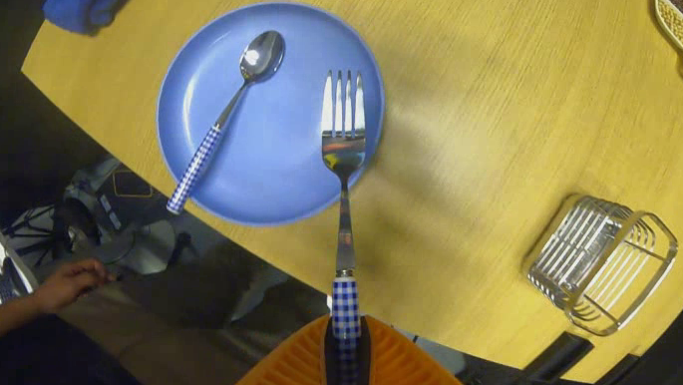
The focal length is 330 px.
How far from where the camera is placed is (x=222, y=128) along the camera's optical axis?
267 mm

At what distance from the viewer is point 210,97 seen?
0.270m

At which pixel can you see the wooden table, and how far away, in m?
(483,78), 0.237 m

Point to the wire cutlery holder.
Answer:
(602, 262)

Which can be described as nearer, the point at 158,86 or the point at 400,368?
the point at 400,368

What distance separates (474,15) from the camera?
0.743ft

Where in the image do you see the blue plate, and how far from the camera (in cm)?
(283, 168), 27.1 cm

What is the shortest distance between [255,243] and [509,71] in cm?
28.2

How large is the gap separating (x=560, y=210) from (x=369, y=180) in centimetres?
17.4

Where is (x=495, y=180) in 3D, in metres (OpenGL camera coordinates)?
(0.125, 0.012, -0.247)

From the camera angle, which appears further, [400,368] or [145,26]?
[145,26]

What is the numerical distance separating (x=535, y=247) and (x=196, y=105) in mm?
340

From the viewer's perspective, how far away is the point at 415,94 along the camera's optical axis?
24.9 cm

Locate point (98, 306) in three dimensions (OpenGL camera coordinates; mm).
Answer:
(-295, -158, -291)

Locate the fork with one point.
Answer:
(343, 138)

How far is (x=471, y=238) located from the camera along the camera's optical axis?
0.843 ft

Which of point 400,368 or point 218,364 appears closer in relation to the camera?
point 400,368

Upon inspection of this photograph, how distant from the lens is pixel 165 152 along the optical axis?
0.260 m

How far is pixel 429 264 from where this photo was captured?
10.50 inches

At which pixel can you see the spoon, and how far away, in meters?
(228, 113), 0.266 meters

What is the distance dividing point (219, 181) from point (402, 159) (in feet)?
0.528

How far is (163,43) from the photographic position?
0.278 m
